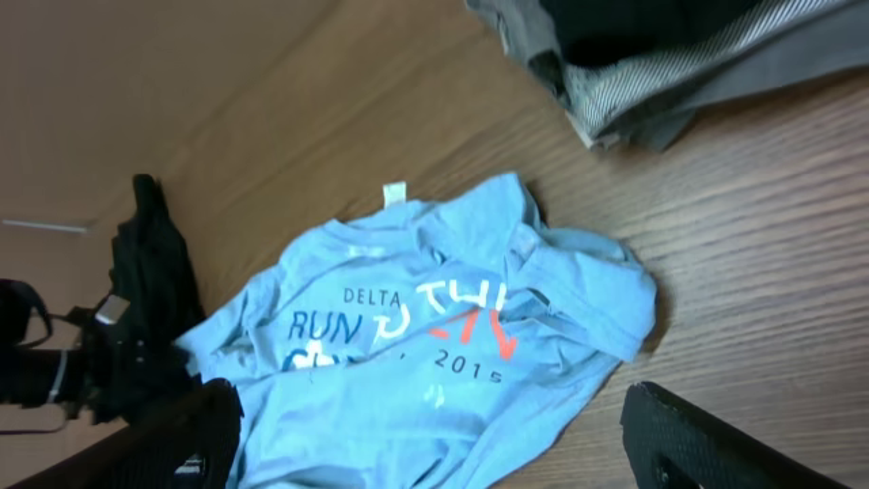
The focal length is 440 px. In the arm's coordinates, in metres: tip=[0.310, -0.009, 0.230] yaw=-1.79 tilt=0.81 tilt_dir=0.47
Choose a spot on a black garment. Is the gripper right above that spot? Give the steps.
Black garment: at (607, 29)
Spot straight below the gripper: (626, 347)
Error right in the image ≈ 0.019 m (as if seen from straight overhead; perspective puts the point's pixel left of the landing spot)
Error up in the image ≈ 0.156 m
Image right, in the arm's axes = (cos(yaw), sin(yaw)) = (cos(-1.79), sin(-1.79)) = (-0.217, -0.976)
Image up, in the arm's axes = (-sin(yaw), cos(yaw)) = (0.976, -0.217)
Move = error right × image right + error up × image up = 0.019 × (-0.217, -0.976) + 0.156 × (0.976, -0.217) = (0.148, -0.052) m
New position = tip + move = (0.310, -0.009) + (0.148, -0.052) = (0.458, -0.061) m
Length of the move = √(0.148² + (-0.052)²) = 0.157 m
Lined up (within 0.02 m)? 0.157 ≥ 0.02, so no
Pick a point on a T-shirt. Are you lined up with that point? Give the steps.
T-shirt: at (439, 323)
Spot straight below the gripper: (626, 347)
Error right in the image ≈ -0.157 m
Error up in the image ≈ 0.012 m
Image right, in the arm's axes = (cos(yaw), sin(yaw)) = (cos(-1.79), sin(-1.79)) = (-0.217, -0.976)
Image up, in the arm's axes = (-sin(yaw), cos(yaw)) = (0.976, -0.217)
Move = error right × image right + error up × image up = -0.157 × (-0.217, -0.976) + 0.012 × (0.976, -0.217) = (0.046, 0.151) m
New position = tip + move = (0.310, -0.009) + (0.046, 0.151) = (0.356, 0.142) m
Length of the move = √(0.046² + 0.151²) = 0.158 m
Lined up (within 0.02 m)? 0.158 ≥ 0.02, so no
